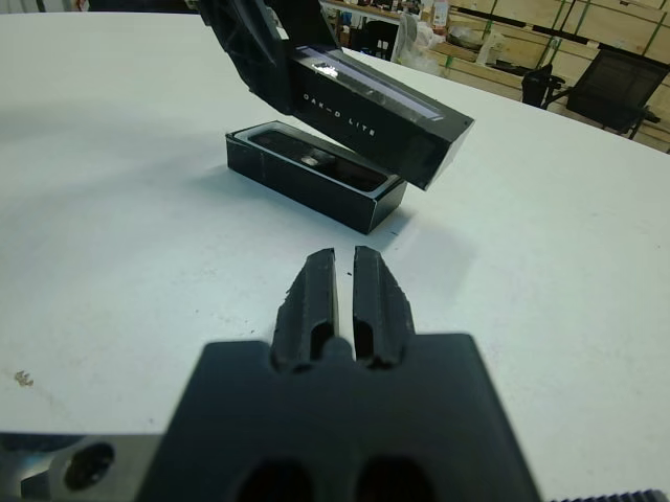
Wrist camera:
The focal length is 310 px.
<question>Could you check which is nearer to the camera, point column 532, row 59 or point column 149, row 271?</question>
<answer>point column 149, row 271</answer>
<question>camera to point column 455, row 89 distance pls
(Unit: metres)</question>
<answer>around 0.555 meters</answer>
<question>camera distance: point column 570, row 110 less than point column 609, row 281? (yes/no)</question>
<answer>no</answer>
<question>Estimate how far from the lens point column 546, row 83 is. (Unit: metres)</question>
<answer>around 2.025 meters</answer>
